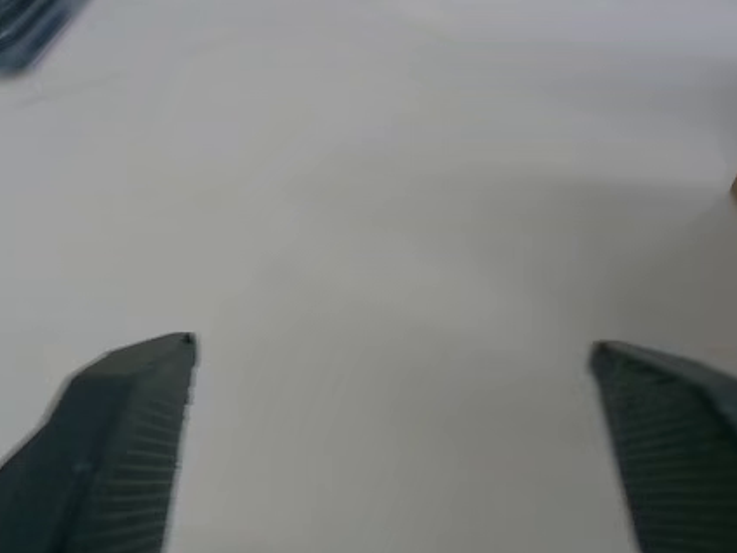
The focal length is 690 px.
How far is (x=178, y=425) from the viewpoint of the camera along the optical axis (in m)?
0.089

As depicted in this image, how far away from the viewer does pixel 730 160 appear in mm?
229

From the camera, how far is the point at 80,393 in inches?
2.88

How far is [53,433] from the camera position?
6.6cm

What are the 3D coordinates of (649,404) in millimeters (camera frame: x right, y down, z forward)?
(35, 16, 86)

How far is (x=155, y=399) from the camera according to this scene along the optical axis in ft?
0.266

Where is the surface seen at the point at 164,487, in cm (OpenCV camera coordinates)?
(-2.5, 2.6, 8.1)

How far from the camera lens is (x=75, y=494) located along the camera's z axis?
6.0 centimetres

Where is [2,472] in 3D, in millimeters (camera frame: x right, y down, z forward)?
(-35, 19, 63)

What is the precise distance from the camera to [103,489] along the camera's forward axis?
63mm

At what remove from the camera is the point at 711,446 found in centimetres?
7.1

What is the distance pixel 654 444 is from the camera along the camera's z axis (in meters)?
0.084
